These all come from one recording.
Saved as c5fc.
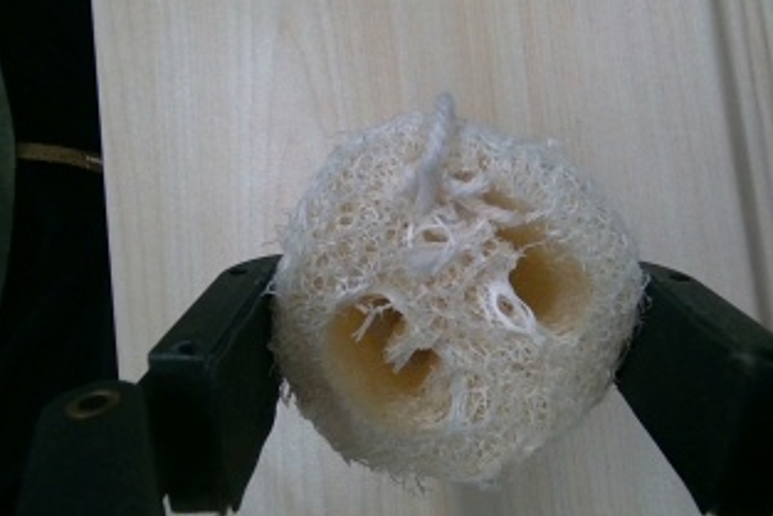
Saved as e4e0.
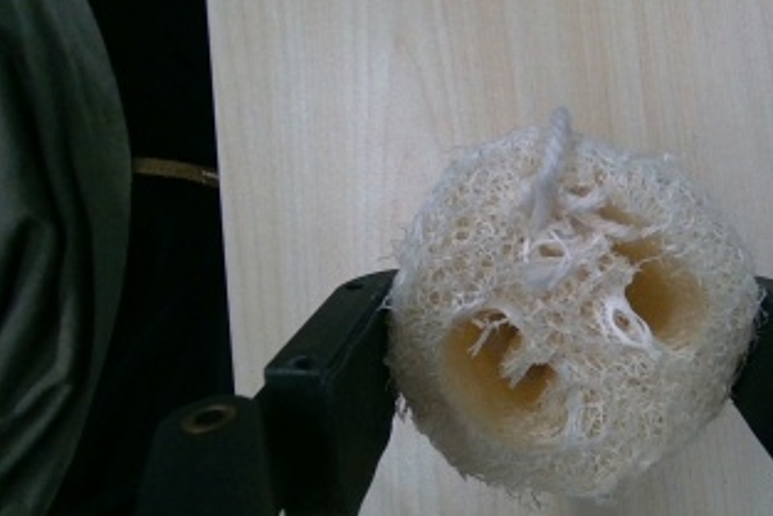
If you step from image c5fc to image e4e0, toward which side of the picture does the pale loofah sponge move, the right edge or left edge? right edge
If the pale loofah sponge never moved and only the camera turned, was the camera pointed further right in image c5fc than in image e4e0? yes
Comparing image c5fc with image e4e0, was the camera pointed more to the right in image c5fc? yes
